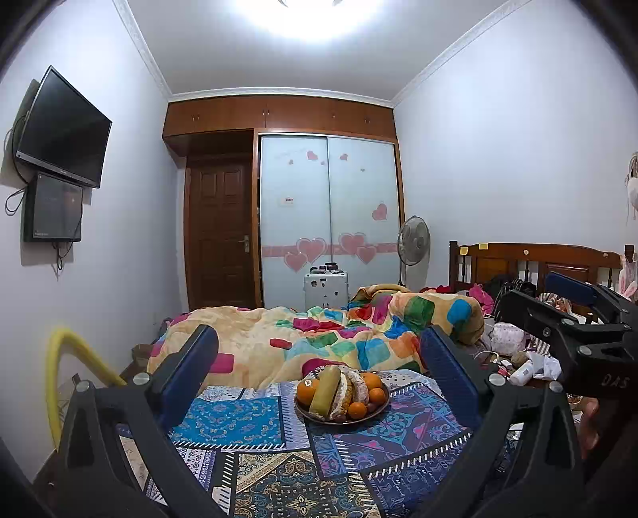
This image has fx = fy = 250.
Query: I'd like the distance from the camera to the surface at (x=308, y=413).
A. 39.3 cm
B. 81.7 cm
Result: A.
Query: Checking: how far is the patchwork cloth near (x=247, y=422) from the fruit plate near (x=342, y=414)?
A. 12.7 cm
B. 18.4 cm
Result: B.
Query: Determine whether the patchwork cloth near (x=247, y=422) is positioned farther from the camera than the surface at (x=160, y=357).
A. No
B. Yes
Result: A.
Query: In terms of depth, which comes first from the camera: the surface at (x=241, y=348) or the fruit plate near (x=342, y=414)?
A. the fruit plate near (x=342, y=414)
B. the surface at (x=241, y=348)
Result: A.
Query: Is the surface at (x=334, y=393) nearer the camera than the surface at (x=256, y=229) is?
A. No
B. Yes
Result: B.
